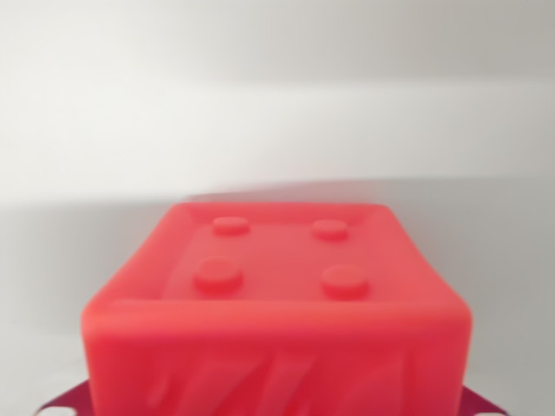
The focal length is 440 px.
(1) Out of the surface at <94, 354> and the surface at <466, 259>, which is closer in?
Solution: the surface at <94, 354>
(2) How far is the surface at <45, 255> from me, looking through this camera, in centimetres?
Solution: 11.5 cm
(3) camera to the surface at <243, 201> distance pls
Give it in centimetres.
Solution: 11.1 cm
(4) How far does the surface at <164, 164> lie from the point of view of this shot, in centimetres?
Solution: 10.8 cm
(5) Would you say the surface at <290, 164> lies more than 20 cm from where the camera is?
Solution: no
